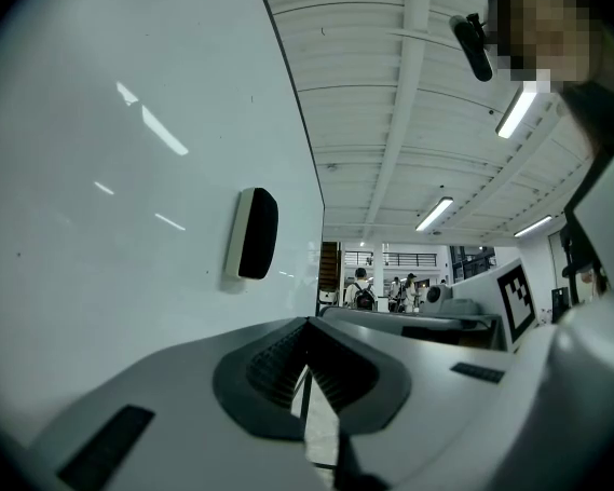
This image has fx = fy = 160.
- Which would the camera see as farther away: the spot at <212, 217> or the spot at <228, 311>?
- The spot at <228, 311>.
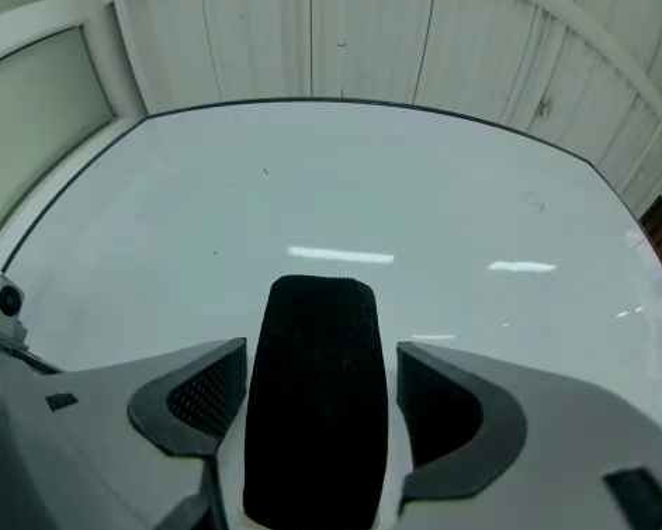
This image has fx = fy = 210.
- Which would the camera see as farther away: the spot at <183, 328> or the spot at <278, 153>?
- The spot at <278, 153>.
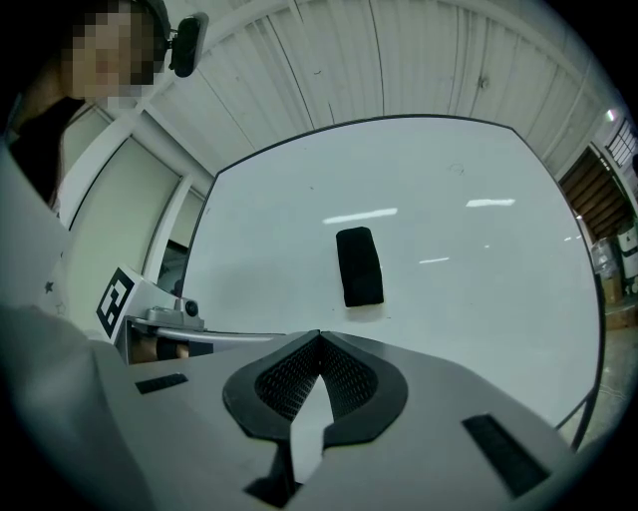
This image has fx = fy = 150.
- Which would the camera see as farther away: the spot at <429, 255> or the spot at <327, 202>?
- The spot at <327, 202>.
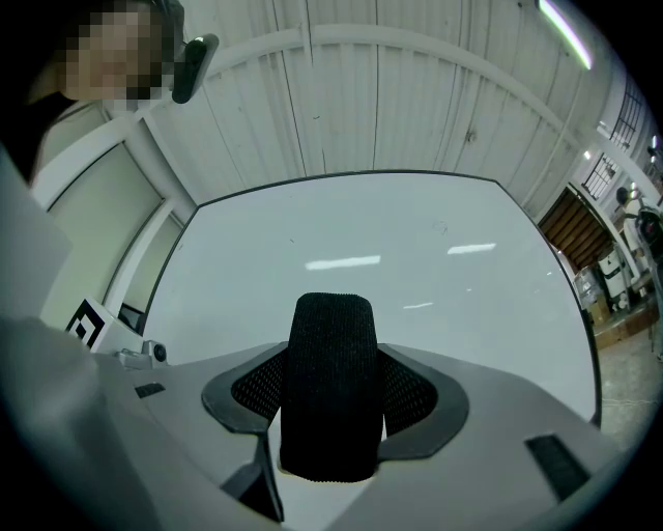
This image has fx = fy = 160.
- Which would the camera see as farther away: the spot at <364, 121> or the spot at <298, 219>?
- The spot at <364, 121>.
